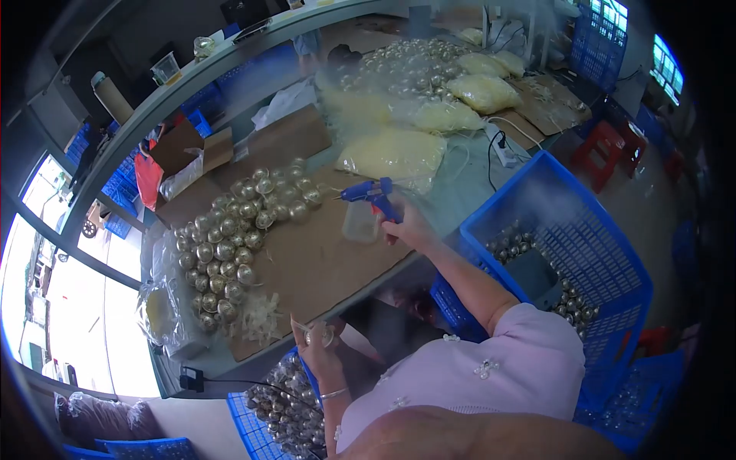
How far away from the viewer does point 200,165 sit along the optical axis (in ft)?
2.01

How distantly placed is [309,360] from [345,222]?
33.5 cm

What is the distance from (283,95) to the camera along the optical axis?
90.1cm

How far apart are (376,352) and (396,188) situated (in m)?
0.50

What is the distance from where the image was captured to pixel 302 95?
886 mm

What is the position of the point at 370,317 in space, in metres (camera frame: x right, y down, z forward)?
(0.053, 0.259, 0.655)

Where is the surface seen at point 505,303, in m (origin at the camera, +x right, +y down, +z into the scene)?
(0.305, 0.150, 0.382)

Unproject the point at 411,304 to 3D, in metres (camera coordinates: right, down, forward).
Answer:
(0.291, 0.370, 1.093)

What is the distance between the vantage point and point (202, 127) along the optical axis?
6.209ft

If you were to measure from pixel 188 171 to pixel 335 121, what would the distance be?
53.5 centimetres

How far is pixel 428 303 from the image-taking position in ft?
3.56

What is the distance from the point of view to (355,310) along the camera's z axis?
0.66m

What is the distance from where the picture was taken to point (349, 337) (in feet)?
2.44

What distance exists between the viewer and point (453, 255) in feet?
1.29

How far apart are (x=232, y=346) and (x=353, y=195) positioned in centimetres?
49.4

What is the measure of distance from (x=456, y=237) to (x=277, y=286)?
1.520ft

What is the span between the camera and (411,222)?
0.42 m
